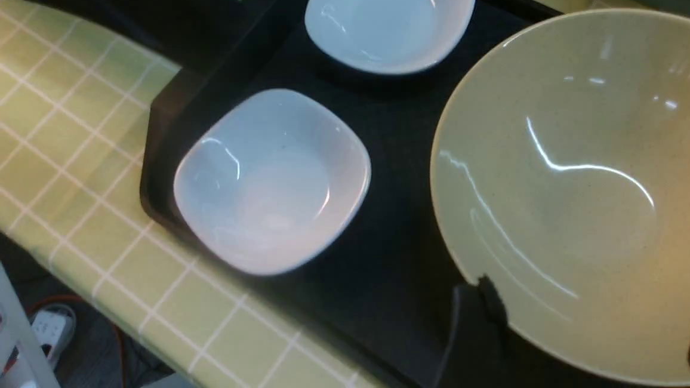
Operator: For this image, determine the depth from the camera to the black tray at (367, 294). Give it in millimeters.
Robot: 353mm
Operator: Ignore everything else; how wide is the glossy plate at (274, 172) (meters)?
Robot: 0.123m
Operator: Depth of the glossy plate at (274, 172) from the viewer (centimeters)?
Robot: 38.7cm
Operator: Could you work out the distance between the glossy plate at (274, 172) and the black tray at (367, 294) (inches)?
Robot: 4.3in
